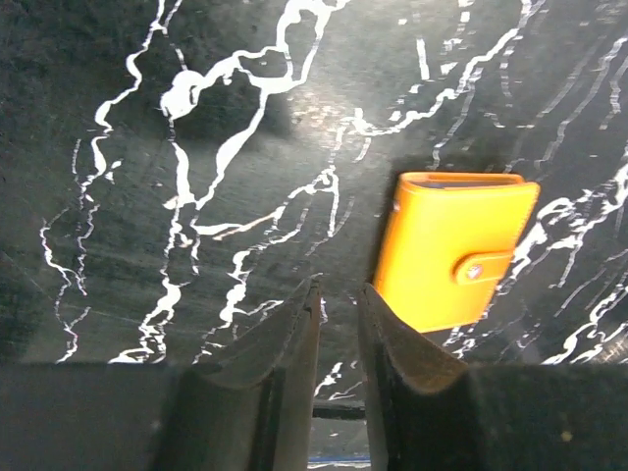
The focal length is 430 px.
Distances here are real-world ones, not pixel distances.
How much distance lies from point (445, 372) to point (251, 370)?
0.033 m

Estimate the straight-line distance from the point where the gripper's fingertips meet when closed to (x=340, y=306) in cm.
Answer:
11.3

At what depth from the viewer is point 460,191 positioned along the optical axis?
0.199m

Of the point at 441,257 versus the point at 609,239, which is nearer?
the point at 441,257

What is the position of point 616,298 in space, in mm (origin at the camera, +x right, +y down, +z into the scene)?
(251, 52, 332)

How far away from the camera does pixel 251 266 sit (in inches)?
8.81

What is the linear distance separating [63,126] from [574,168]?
9.82 inches

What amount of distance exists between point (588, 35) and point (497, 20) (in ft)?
0.161

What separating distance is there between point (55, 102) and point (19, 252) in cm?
7.4

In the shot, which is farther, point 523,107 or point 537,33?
point 523,107

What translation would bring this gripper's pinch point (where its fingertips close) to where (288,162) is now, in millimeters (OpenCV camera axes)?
(-19, -52, 41)

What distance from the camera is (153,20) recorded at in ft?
0.479

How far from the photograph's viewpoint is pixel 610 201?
25.4cm

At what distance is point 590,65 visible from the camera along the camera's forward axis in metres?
0.191

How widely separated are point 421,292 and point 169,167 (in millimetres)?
146

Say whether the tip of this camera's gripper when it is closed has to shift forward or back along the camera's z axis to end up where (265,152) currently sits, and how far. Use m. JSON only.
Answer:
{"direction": "forward", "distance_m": 0.036}

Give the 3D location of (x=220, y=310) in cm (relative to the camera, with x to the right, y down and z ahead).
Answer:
(-5.2, 4.2, 23.9)

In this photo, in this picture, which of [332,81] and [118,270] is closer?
[332,81]

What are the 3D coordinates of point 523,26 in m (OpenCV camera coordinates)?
(0.089, -0.088, 0.173)

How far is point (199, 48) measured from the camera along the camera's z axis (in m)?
0.154

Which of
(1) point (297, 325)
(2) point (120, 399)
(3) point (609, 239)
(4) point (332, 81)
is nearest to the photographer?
(2) point (120, 399)

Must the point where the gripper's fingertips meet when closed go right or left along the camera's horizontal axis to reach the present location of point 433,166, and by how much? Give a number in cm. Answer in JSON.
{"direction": "right", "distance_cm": 5.2}

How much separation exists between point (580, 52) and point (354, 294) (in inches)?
6.67

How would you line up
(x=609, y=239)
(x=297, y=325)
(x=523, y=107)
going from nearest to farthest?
1. (x=297, y=325)
2. (x=523, y=107)
3. (x=609, y=239)

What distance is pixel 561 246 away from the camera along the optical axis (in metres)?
0.272

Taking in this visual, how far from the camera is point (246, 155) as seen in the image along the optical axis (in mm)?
184

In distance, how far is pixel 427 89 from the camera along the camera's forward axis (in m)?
0.182
